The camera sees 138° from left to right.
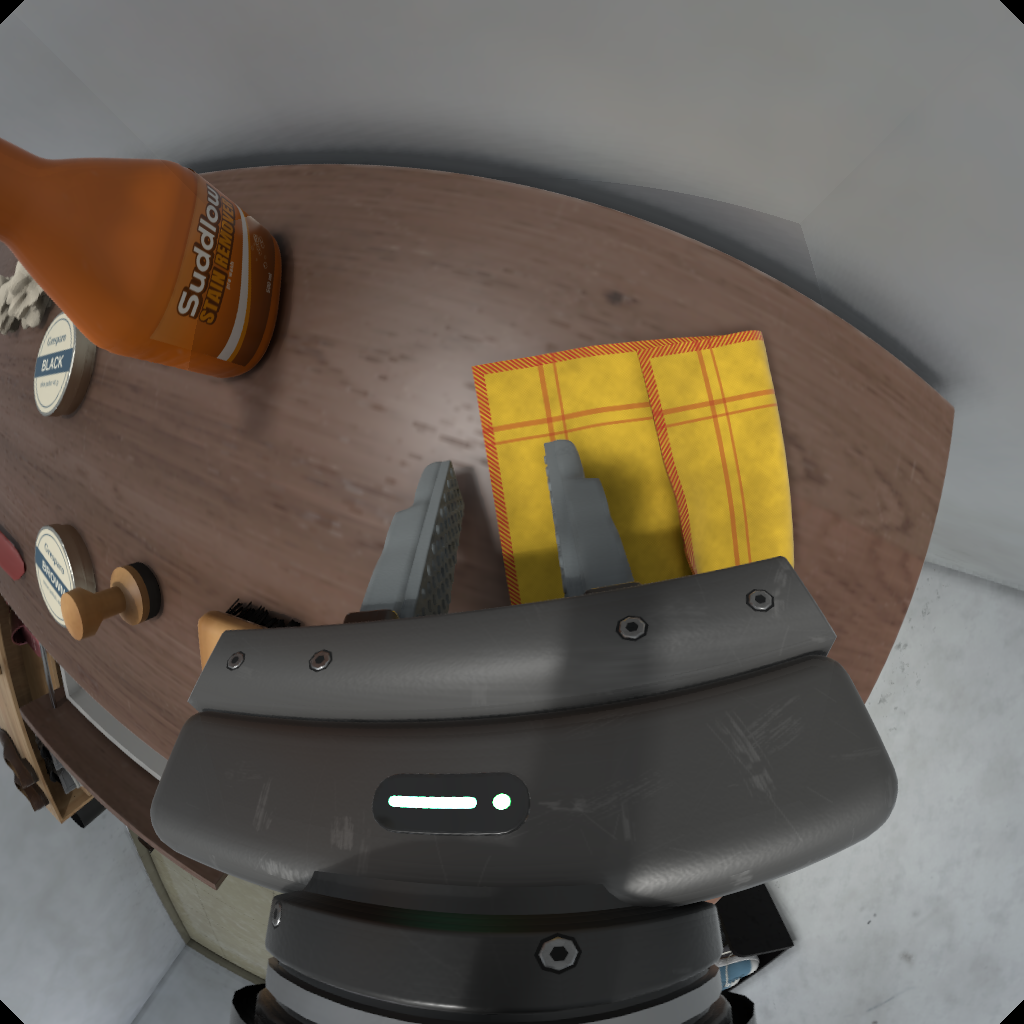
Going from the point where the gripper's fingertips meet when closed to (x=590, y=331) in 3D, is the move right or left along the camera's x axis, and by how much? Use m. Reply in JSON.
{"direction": "right", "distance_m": 0.037}

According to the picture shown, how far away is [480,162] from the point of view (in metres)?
0.166

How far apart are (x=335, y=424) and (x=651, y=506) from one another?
0.143 metres

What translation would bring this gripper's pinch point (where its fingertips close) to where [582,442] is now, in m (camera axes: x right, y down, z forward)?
(0.033, -0.015, 0.021)

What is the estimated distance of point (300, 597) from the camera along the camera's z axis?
0.188 metres

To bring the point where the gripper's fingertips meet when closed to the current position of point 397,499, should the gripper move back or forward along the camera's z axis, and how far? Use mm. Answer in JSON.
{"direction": "forward", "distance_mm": 28}

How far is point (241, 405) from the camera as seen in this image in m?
0.179

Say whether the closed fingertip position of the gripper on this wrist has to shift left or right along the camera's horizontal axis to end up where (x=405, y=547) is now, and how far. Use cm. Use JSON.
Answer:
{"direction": "left", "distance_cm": 2.4}

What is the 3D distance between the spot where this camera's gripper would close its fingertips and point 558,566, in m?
0.051

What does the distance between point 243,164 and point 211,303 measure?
173mm

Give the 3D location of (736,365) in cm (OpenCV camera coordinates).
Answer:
(9.7, -6.3, 15.9)

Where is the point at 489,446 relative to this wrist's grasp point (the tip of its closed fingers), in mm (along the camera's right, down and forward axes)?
(-6, -14, 22)

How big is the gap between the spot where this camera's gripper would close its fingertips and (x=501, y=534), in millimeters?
34

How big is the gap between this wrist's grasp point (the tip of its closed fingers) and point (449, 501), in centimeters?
2.5

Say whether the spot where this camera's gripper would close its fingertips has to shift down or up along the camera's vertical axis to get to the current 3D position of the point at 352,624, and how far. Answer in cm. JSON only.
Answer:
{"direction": "down", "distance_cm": 3.3}

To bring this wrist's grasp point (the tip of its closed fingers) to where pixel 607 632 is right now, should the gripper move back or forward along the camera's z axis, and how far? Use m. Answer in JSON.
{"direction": "back", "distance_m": 0.093}

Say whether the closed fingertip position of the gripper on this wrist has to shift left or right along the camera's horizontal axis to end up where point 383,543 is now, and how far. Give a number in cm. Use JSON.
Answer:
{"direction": "left", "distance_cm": 5.3}

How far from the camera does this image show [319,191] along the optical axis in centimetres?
16.5

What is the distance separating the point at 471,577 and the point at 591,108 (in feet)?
0.668

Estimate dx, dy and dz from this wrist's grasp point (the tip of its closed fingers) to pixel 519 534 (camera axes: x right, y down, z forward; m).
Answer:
(0.007, 0.023, 0.025)
